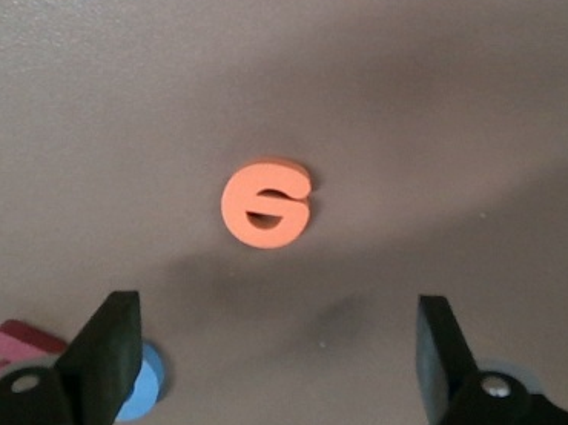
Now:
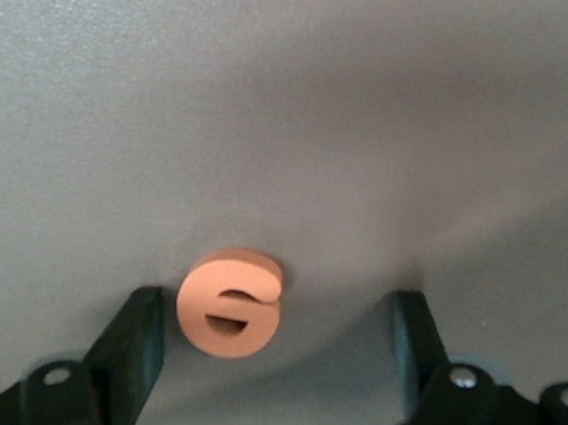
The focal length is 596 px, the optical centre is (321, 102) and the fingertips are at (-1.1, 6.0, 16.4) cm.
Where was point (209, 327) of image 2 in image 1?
[249, 222]
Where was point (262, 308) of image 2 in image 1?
[294, 204]
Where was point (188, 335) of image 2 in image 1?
[231, 229]
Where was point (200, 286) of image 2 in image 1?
[241, 186]
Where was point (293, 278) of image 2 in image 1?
[321, 180]
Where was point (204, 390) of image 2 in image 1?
[246, 279]
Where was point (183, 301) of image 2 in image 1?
[227, 200]
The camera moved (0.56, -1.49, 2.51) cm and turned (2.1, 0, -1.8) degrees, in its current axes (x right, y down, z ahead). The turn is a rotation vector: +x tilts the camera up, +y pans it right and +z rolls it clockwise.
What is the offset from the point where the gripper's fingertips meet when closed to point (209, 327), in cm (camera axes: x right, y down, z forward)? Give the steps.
In image 1: (249, 222)
Lens distortion: small
With the camera's turn undone = (249, 222) rotated by (-2.1, 0, 1.8) degrees = (244, 243)
Shift in y = 243 - 327 = -84 px
Pixels from centre = 243 - 102 = 141 px
Depth = (focal length · move down - pixels from centre · move ahead) / shift = (596 · (-1.49) - 141 · 2.51) / (-84) = (-888.04 - 353.91) / (-84) = -1241.95 / (-84) = 14.8 cm
Right of the camera = (x - centre x) · depth / focal length = (209 - 321) · 14.8 / 596 = -2.8 cm
Down from the camera = (y - centre y) · depth / focal length = (327 - 102) · 14.8 / 596 = 5.6 cm
Offset = (right, down, depth) - fingertips = (-2.8, 5.6, 14.8) - (-1.1, 6.0, 16.4) = (-1.7, -0.4, -1.6) cm
Between the fingers? yes
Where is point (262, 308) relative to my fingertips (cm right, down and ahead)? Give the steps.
In image 1: (294, 204)
Lens distortion: small
With the camera's turn undone = (294, 204) rotated by (-2.1, 0, 1.8) degrees = (290, 226)
Shift in y = 226 - 308 = -82 px
Pixels from centre = 226 - 102 = 124 px
Depth = (focal length · move down - pixels from centre · move ahead) / shift = (596 · (-1.49) - 124 · 2.51) / (-82) = (-888.04 - 311.24) / (-82) = -1199.28 / (-82) = 14.6 cm
Right of the camera = (x - centre x) · depth / focal length = (262 - 321) · 14.6 / 596 = -1.4 cm
Down from the camera = (y - centre y) · depth / focal length = (308 - 102) · 14.6 / 596 = 5.0 cm
Offset = (right, down, depth) - fingertips = (-1.4, 5.0, 14.6) - (-1.1, 6.0, 16.4) = (-0.3, -1.0, -1.8) cm
Between the fingers? maybe
